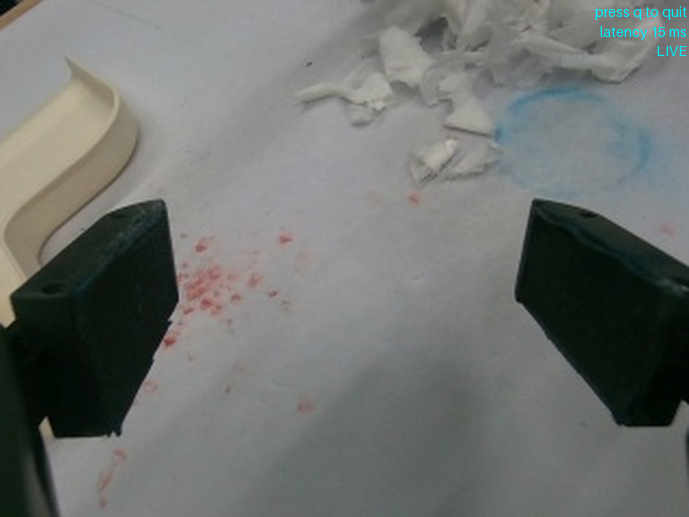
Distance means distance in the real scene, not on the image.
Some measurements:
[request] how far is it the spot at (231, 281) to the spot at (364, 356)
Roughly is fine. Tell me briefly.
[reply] ~0.05 meters
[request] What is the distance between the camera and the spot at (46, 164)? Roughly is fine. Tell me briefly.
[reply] The camera is 0.22 meters from the spot at (46, 164).
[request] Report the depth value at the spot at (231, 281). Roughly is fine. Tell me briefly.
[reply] The camera is 0.16 meters from the spot at (231, 281).
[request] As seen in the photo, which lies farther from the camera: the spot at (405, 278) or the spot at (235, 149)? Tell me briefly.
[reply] The spot at (235, 149) lies farther out.
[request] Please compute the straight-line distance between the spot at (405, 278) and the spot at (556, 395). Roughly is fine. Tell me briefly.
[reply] Roughly 0.05 meters.
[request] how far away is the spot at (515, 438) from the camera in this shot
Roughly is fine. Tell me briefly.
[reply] Its depth is about 0.11 meters.
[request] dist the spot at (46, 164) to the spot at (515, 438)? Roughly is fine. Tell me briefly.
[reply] approx 0.23 meters
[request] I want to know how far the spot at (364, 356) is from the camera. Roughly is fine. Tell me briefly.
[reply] 0.13 meters.
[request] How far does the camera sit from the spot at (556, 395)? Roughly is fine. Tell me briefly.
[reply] Somewhere near 0.12 meters.
